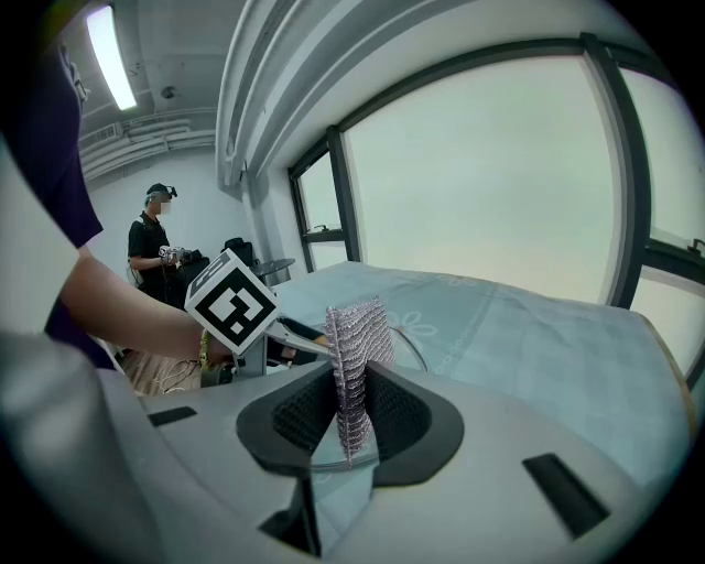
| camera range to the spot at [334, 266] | 101.3 cm. |
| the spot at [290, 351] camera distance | 17.5 cm. |
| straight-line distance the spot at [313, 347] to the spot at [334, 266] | 84.2 cm. |
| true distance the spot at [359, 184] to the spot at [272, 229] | 144.0 cm. |
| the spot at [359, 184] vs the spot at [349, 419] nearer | The spot at [349, 419]. |
